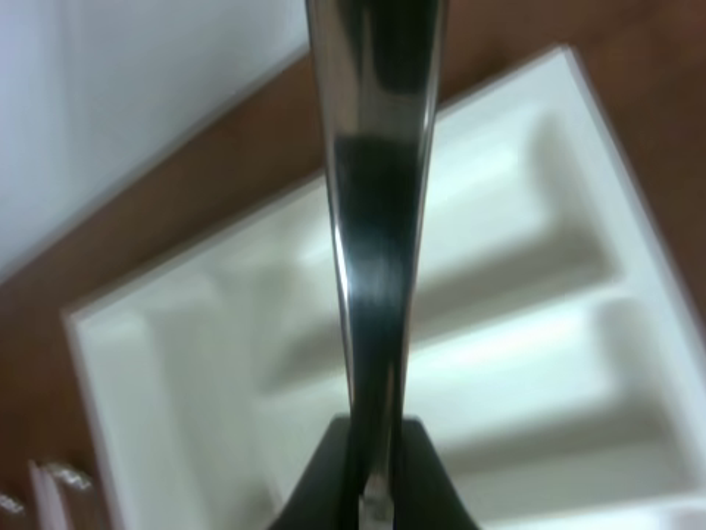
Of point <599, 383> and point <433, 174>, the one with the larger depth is point <433, 174>.
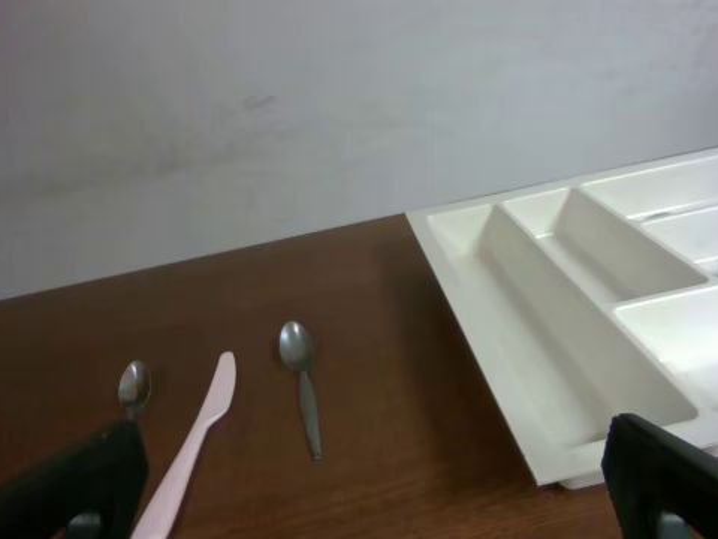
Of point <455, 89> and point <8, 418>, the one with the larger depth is point <455, 89>.
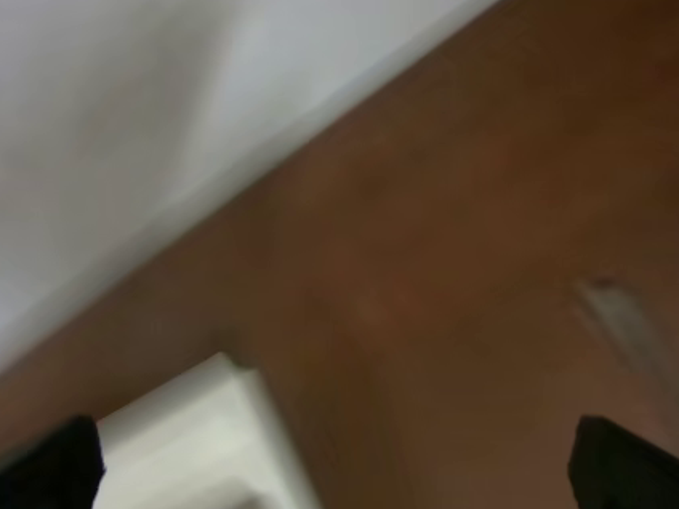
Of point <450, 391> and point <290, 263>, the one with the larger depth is point <290, 263>.
